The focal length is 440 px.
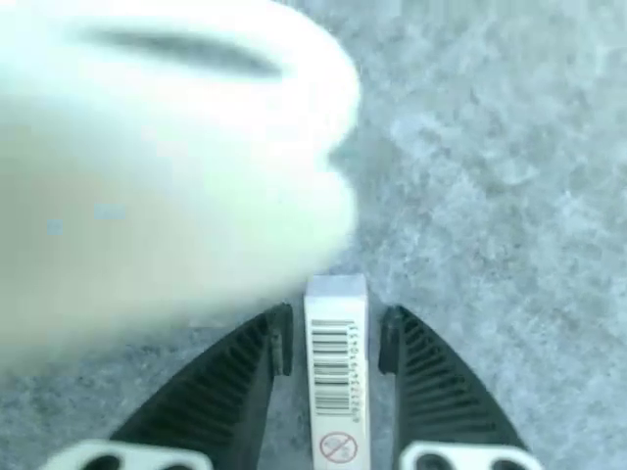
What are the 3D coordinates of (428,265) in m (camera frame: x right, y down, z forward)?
(0.028, 0.008, 0.120)

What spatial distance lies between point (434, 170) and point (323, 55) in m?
0.040

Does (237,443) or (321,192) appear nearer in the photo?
(237,443)

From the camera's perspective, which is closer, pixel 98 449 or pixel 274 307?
pixel 98 449

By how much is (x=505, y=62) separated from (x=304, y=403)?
10.8cm

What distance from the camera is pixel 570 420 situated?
132 millimetres

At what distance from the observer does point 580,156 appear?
0.112m

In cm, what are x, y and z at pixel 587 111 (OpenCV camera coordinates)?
(6.5, -3.1, 11.0)

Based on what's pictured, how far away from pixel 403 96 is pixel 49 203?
9.6 centimetres

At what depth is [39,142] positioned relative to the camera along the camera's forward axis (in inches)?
4.46

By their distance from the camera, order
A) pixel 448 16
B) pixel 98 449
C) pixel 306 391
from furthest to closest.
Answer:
pixel 306 391, pixel 448 16, pixel 98 449

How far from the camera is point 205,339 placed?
0.127 m

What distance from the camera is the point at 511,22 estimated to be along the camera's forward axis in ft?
0.343

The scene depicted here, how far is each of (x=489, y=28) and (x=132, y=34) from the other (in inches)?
3.35

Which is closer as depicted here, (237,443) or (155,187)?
(237,443)

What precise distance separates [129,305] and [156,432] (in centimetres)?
5.4

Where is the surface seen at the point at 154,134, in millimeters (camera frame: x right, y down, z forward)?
(-43, -26, 112)

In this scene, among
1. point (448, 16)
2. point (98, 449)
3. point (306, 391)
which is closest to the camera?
point (98, 449)

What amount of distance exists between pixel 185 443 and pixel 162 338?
0.177 feet

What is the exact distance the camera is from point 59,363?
0.130m

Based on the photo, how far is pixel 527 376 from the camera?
0.421 ft

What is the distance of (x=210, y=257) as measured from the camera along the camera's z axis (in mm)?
120

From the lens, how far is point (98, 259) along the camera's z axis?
0.121 metres
